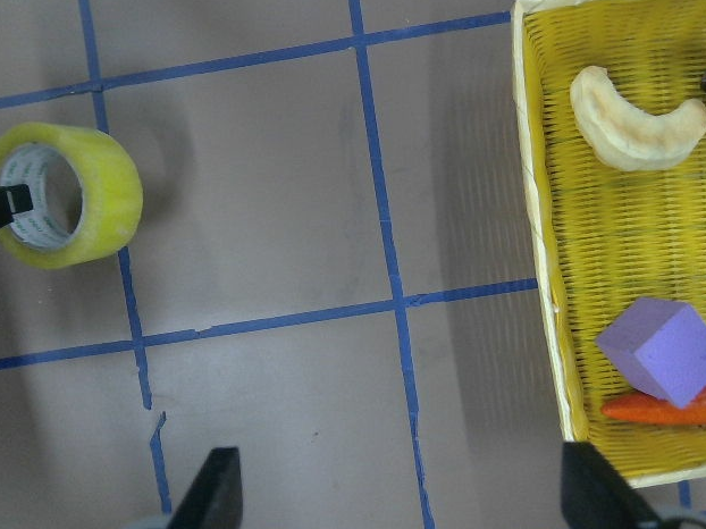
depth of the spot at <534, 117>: 0.421 m
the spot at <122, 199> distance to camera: 0.431 m
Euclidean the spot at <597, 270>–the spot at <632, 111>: 0.135 m
